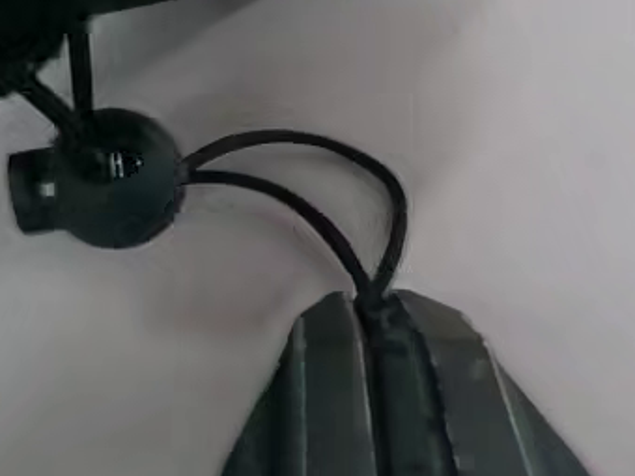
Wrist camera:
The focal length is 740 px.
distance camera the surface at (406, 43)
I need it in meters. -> Roughly 0.137 m from the viewpoint.
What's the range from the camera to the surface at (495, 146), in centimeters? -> Maybe 12.1 cm.
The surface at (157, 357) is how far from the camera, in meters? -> Maybe 0.102 m.
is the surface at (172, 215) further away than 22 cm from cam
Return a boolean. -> False
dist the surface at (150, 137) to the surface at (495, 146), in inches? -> It comes to 2.2 in.
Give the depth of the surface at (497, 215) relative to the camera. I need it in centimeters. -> Its depth is about 11.2 cm.
